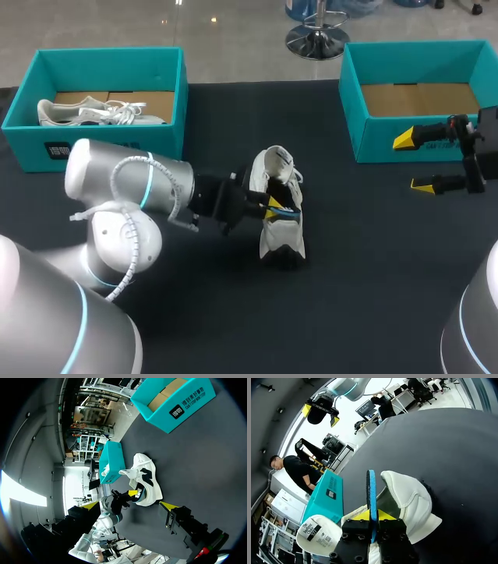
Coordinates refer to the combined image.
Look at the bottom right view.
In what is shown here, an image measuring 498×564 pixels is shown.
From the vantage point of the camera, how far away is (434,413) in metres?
0.304

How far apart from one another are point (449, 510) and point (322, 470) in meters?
2.883

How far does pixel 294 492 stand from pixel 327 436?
7.262 feet

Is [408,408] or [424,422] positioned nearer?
[424,422]

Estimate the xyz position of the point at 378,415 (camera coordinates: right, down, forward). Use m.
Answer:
(0.096, -1.498, 2.239)

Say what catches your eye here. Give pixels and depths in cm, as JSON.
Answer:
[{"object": "blue insole", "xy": [371, 490], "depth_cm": 11.2}]

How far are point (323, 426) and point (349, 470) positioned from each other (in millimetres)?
2671

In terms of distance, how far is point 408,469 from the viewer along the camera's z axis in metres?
0.251

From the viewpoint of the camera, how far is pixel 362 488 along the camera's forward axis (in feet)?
1.227

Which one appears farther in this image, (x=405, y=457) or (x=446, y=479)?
(x=405, y=457)

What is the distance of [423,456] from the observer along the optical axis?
0.762 ft

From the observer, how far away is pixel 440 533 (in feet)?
0.332

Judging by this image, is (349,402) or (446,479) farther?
(349,402)

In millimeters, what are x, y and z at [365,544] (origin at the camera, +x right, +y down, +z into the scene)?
(-7, 59, 59)

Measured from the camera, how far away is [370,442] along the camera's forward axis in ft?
2.253

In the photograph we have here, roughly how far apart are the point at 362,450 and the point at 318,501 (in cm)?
51.8

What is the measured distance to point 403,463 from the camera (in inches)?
11.07

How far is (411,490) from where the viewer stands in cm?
9.3
